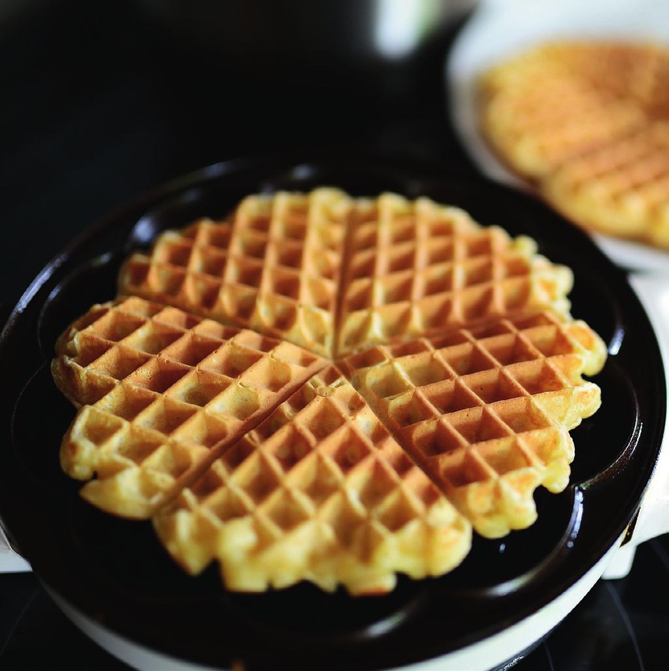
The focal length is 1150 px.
Q: What's the range from the camera to the waffle segment near 315,504, in cm? Return JSON.
A: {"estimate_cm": 33.3}
Q: How much distance lies between the waffle near 301,414 and the waffle segment near 315,504, point to point, in cm? Return JSON.
A: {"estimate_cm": 3.3}
Q: Report the depth value at the point at 65,293. (Unit: cm) Return JSON.
A: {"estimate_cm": 40.0}
Q: Check: the point at 64,281 nearer than 90 cm to camera? Return JSON.
A: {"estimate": true}
